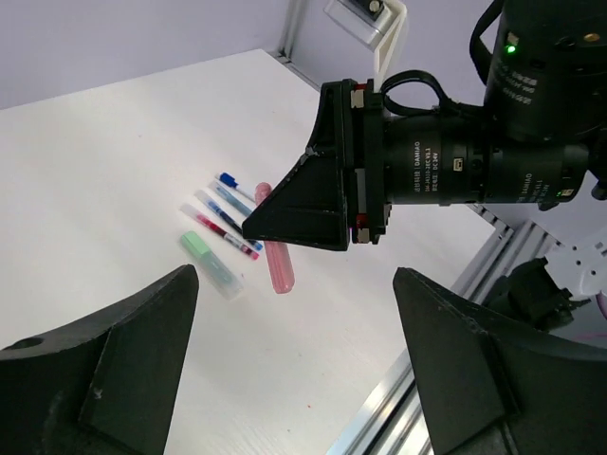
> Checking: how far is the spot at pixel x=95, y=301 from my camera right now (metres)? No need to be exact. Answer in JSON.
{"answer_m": 0.44}
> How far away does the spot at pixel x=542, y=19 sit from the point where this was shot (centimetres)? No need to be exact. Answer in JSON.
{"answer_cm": 14}
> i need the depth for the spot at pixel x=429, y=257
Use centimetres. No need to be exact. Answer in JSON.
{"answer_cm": 64}
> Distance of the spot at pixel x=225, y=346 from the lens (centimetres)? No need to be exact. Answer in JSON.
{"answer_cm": 45}
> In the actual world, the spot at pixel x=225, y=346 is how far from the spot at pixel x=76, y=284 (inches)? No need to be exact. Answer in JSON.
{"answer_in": 8}
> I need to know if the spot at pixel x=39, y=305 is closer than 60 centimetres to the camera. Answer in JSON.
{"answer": true}
